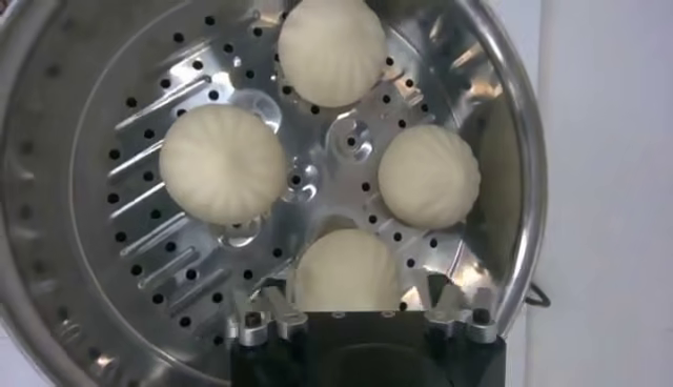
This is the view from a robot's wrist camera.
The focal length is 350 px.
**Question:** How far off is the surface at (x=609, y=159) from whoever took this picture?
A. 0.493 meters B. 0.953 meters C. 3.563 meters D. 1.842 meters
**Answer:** A

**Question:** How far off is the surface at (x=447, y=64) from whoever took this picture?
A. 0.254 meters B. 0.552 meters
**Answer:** A

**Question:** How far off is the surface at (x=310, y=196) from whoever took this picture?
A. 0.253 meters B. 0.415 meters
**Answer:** A

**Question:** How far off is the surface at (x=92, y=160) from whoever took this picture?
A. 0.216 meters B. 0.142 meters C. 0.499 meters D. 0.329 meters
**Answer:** A

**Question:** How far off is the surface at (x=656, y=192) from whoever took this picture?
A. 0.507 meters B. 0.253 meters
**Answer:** A

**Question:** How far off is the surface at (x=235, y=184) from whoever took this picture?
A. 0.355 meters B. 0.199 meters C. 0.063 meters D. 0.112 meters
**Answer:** B

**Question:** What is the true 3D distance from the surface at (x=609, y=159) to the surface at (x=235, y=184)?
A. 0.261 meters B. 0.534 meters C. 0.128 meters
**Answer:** B

